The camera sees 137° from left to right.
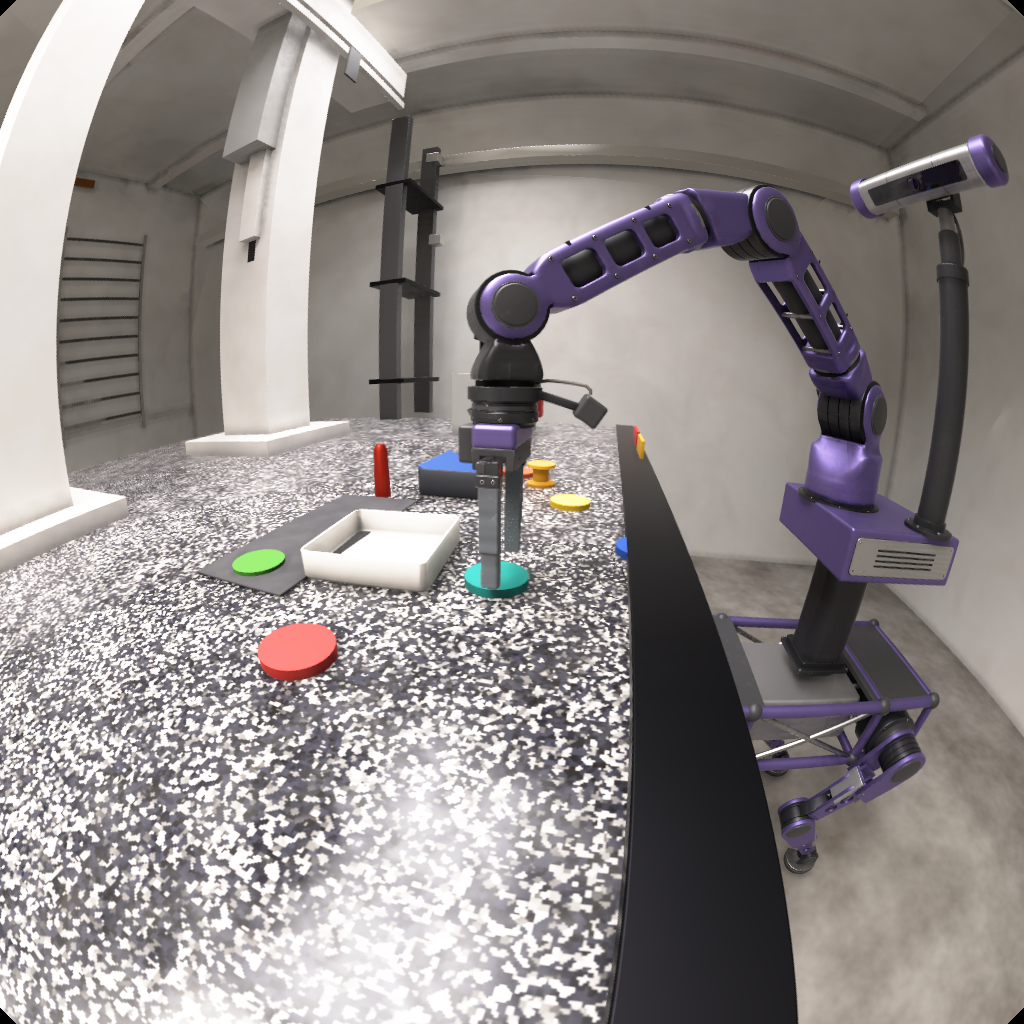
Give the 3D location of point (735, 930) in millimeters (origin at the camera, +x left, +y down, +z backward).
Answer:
(-95, 179, -102)

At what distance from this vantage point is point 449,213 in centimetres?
222.2

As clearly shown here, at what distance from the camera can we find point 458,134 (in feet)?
6.634

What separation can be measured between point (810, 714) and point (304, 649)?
75.4cm

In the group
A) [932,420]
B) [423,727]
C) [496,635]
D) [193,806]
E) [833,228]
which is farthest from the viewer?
[833,228]

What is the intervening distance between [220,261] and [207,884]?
13.650 ft

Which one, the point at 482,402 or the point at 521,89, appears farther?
the point at 521,89

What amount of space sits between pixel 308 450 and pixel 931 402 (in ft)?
10.257

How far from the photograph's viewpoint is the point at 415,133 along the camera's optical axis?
2.061m

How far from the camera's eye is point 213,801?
0.164 metres

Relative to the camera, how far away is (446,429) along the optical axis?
1.653 metres

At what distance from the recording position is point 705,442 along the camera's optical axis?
232.6 centimetres

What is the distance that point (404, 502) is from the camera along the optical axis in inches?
27.58

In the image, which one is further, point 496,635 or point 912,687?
point 912,687

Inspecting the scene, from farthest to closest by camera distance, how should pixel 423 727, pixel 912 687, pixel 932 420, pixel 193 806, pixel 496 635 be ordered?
pixel 932 420, pixel 912 687, pixel 496 635, pixel 423 727, pixel 193 806

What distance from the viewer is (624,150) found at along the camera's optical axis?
1.767 metres

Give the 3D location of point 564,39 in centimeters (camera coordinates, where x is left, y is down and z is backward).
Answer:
(-26.6, -239.8, -120.8)

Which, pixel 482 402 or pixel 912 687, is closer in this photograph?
pixel 482 402

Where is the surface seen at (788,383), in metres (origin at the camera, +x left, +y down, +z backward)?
(-1.631, -0.758, -2.094)

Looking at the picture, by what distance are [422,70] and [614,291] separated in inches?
72.80

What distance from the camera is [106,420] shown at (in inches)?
87.46

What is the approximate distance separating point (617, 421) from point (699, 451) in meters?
0.523

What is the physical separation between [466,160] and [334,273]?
1186 millimetres
